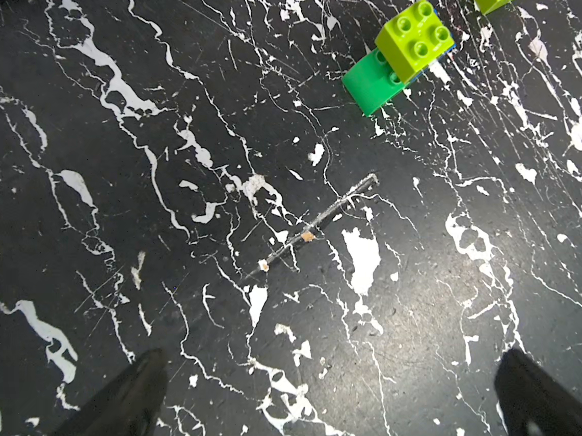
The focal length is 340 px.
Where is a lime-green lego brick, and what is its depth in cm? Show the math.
Location: (415, 39)
Edges: (386, 59), (440, 22)
Span in the image = √((440 − 386)² + (59 − 22)²) = 65 px
True span ≈ 3.6 cm
Depth = focal length × true span ÷ span in the image = 340 × 3.6 ÷ 65 = 18.8 cm
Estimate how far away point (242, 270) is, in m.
0.22
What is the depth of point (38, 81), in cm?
21.0
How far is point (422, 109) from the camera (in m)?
0.25
